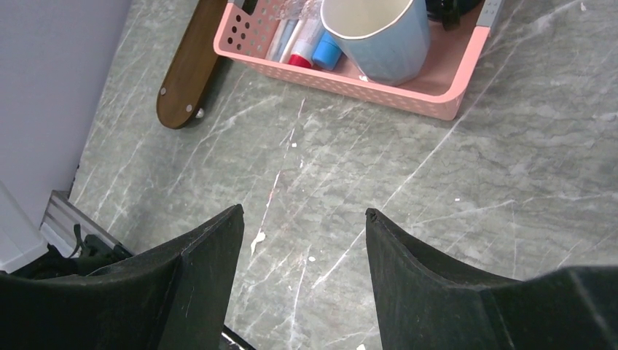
Next: the spot at column 98, row 184 or the spot at column 388, row 182, which is closer to the camera?
spot at column 388, row 182

Which is the far one, the spot at column 92, row 157 or the spot at column 164, row 274?
spot at column 92, row 157

distance from camera to the spot at column 447, row 71 in inches? Leave out the unit.
13

If I'm looking through this camera, how far away is the spot at column 500, row 211 in inches? Leave out the unit.
11

What's the range from the camera to the spot at column 475, row 88 in inches? Leave out the unit.
12

